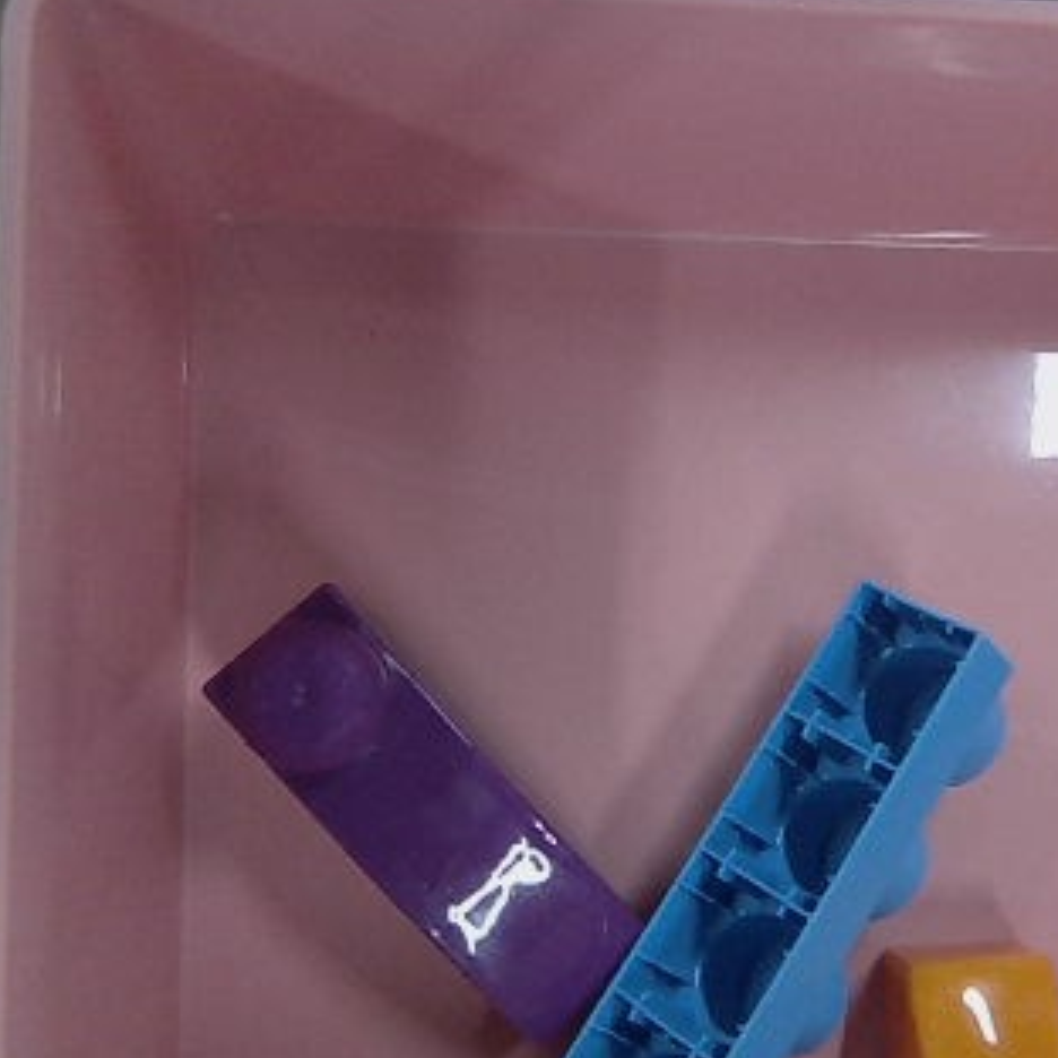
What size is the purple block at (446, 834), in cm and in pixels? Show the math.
Physical span ≈ 9.6 cm
Opposite edges: (264, 635), (595, 998)
Apparent span = √((595 − 264)² + (998 − 635)²) = 491 px
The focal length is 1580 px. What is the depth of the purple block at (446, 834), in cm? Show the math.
Distance = focal length × physical span / apparent span = 1580 × 9.6 / 491 = 30.9 cm
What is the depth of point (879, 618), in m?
0.32
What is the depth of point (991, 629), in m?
0.36
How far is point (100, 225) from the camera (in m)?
0.28
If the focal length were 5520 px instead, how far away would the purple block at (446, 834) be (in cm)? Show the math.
Distance = focal length × physical span / apparent span = 5520 × 9.6 / 491 = 107.9 cm
